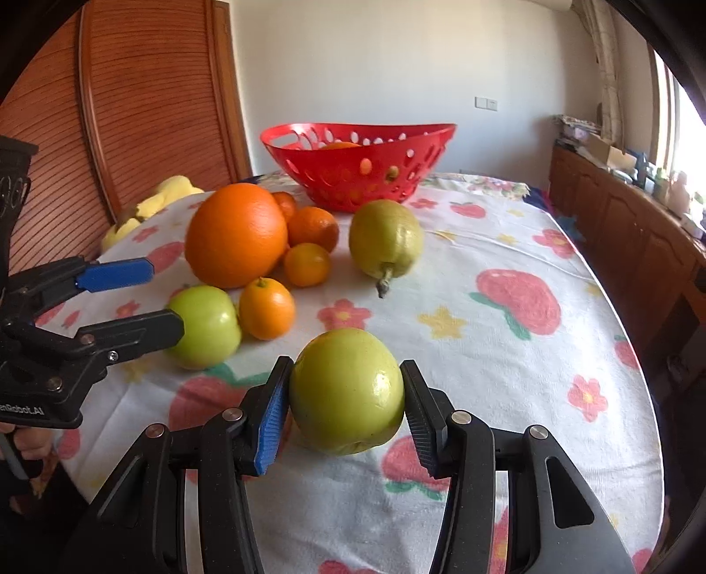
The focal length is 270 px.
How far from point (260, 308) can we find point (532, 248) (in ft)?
0.86

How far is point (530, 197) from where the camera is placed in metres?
1.01

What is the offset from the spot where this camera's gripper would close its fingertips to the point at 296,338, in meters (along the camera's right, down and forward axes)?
(-0.032, -0.007, 0.039)

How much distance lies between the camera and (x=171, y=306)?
0.431ft

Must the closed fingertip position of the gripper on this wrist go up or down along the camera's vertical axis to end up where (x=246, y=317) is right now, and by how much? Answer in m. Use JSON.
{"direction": "up", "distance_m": 0.022}

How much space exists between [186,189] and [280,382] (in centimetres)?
78.1

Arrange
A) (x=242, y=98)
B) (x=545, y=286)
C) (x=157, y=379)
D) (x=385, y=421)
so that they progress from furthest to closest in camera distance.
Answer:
1. (x=242, y=98)
2. (x=545, y=286)
3. (x=157, y=379)
4. (x=385, y=421)

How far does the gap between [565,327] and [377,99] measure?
203.6 cm

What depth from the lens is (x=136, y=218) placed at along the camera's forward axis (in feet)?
1.76

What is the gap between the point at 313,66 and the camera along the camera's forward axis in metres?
1.49

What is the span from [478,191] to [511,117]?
1086 mm

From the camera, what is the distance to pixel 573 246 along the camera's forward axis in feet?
0.75

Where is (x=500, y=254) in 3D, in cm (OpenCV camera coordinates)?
(14.7, -3.6, 22.8)

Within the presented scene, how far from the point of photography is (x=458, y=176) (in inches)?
46.38

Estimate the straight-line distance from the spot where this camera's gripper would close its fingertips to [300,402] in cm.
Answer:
4.1

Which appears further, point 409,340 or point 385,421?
point 409,340

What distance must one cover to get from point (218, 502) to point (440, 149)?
0.30 metres

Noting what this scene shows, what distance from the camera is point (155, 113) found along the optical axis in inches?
25.72

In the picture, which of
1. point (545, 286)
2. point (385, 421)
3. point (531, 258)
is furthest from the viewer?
point (531, 258)

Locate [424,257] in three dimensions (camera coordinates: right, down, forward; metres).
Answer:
(0.069, -0.031, 0.230)

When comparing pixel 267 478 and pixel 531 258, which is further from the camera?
pixel 531 258

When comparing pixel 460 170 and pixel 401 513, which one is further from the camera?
pixel 460 170

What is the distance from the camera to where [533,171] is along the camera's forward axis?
1.61 m

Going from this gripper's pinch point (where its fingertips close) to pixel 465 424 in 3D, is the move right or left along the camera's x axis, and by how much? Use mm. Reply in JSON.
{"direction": "right", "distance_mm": 36}

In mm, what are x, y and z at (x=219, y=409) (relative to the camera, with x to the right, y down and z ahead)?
(-71, 66, 130)

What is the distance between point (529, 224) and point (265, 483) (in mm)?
361

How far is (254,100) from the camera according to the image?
5.724ft
